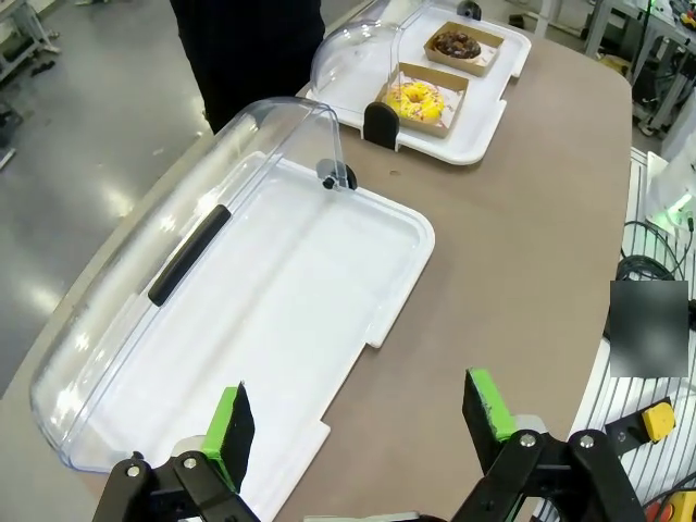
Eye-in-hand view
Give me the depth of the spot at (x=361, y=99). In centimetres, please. 62.2 cm
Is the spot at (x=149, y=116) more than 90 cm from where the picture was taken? Yep
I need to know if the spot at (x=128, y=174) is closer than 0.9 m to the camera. Nope
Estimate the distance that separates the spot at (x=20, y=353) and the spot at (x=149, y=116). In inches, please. 60.7 in
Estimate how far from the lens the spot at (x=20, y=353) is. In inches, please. 55.6 in
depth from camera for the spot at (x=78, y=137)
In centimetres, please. 207.7 cm
